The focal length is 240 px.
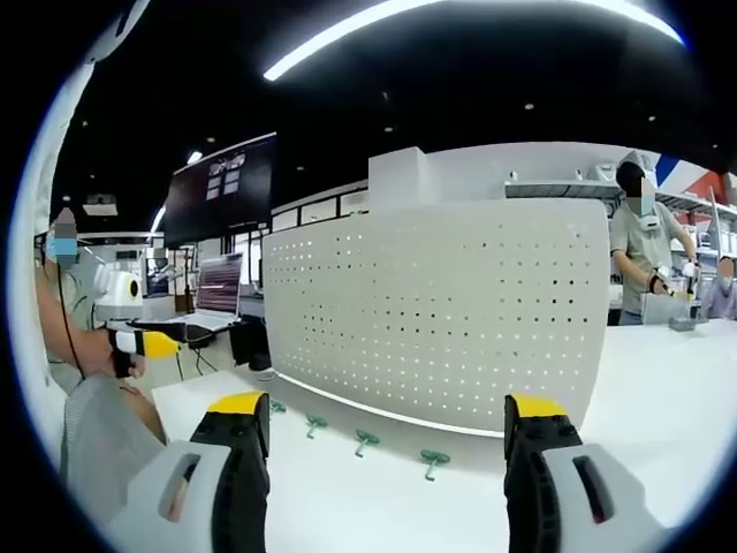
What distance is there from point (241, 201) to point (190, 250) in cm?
354.3

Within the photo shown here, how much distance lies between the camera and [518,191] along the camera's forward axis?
2.02 m

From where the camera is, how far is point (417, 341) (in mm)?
378

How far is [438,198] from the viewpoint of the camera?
2.82m

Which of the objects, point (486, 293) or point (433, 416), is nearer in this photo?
point (486, 293)

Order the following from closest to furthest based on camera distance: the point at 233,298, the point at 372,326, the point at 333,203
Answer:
the point at 372,326, the point at 233,298, the point at 333,203

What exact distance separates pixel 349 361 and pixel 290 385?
0.21 m

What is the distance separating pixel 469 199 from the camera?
2.62m

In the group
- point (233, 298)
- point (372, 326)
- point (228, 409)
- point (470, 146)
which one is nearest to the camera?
point (228, 409)

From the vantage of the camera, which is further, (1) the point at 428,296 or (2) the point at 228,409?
(1) the point at 428,296

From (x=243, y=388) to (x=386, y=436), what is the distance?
1.220 feet

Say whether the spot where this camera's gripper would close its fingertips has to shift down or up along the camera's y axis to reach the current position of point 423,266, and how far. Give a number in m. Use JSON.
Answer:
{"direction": "up", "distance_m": 0.079}

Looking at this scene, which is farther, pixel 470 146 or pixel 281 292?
pixel 470 146

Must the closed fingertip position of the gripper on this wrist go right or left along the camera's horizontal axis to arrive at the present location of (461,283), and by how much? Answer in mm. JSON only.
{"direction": "right", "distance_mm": 103}

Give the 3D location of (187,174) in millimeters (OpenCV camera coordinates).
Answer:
(-828, -460, 708)

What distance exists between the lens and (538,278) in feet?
0.93

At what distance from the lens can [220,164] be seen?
2.259 ft

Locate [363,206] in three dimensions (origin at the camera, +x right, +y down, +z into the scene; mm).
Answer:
(-307, -1243, 3855)

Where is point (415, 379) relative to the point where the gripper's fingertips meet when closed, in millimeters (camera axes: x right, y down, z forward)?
(44, 107, 257)

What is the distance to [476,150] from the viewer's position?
2.52 metres

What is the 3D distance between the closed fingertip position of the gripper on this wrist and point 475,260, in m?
0.25

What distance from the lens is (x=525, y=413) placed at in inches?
2.91

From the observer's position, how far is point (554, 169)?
2.04 meters

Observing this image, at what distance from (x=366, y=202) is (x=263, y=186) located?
3.28m

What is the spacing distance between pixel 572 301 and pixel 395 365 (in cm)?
30.1

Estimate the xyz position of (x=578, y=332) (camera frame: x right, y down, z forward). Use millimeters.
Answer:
(273, 69, 252)

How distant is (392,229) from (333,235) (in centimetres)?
12.5
